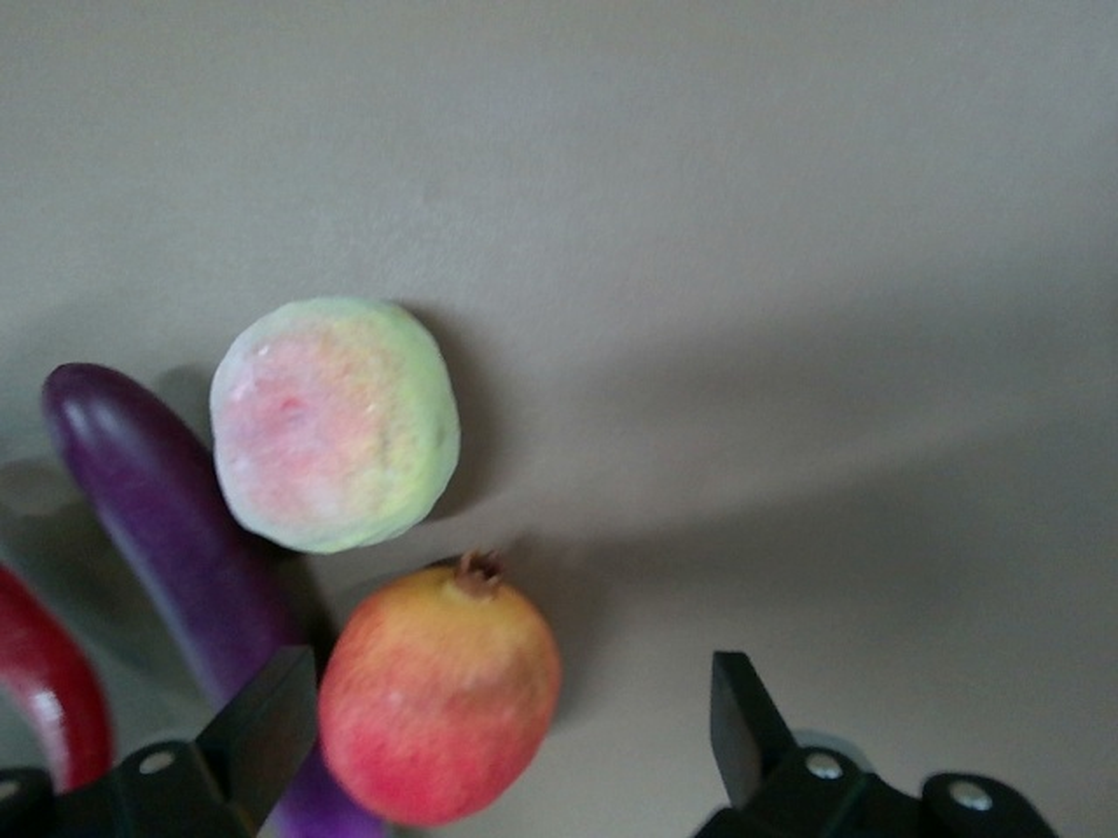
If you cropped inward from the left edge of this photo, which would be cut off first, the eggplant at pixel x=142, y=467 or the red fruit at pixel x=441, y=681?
the eggplant
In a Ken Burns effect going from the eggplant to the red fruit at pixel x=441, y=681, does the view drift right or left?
right
